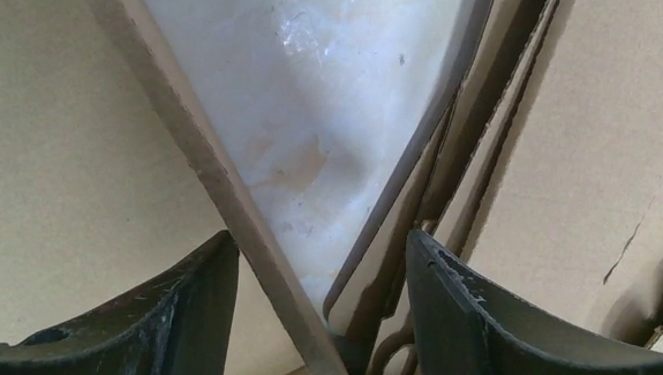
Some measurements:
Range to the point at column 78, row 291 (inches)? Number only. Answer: 6.2
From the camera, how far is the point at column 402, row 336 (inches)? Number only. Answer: 6.8
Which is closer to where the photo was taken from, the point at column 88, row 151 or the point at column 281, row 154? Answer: point at column 88, row 151
